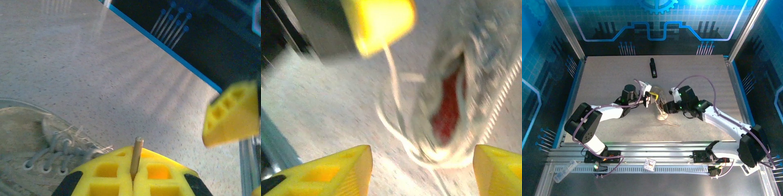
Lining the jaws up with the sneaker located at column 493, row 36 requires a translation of three inches to the right and one inch up.
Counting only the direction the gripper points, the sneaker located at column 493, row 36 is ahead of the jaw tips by five inches.
